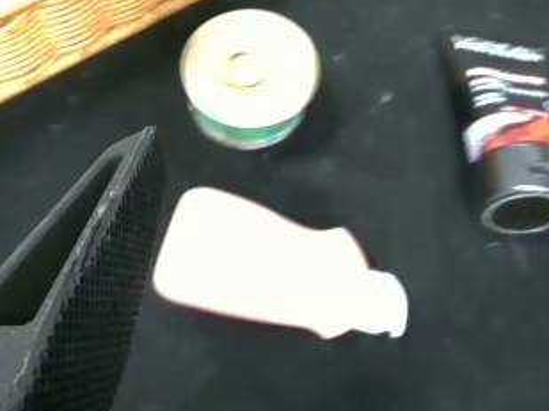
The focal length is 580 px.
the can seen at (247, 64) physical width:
0.066 meters
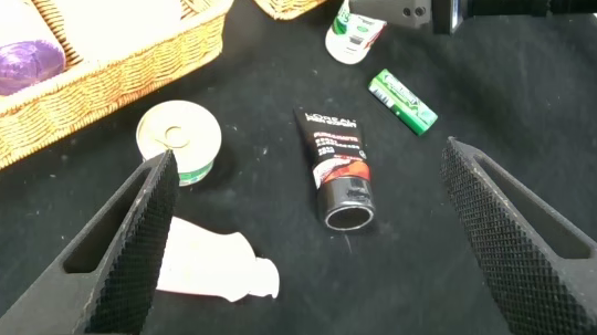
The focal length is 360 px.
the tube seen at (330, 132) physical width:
0.048 meters
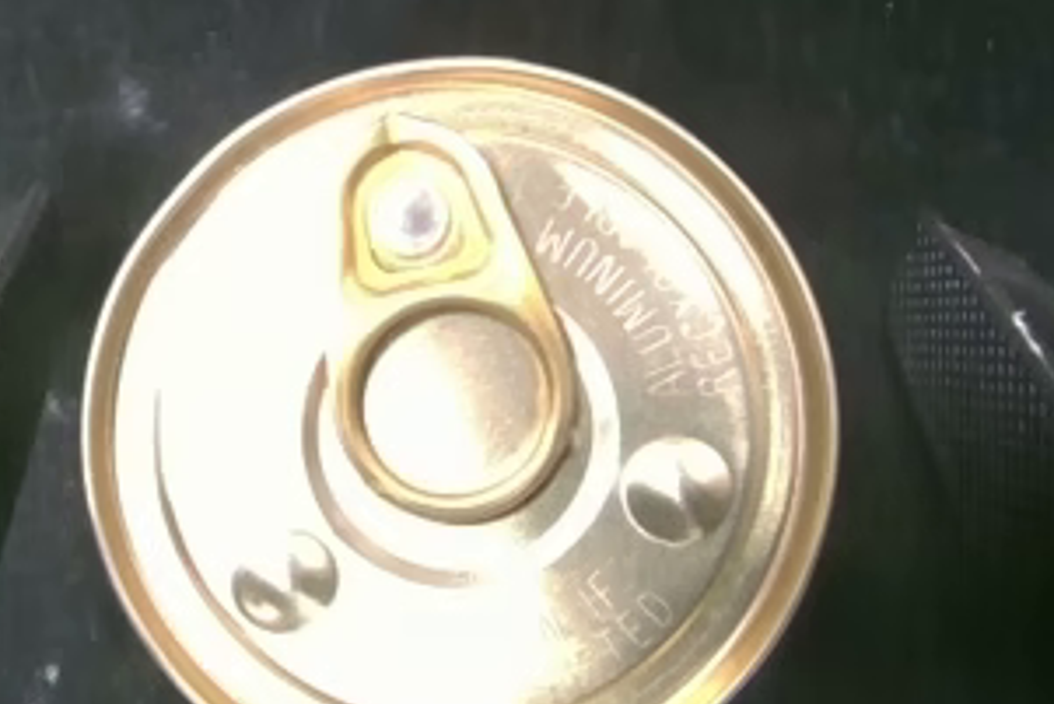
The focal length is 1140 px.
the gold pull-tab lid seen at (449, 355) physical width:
0.019 meters
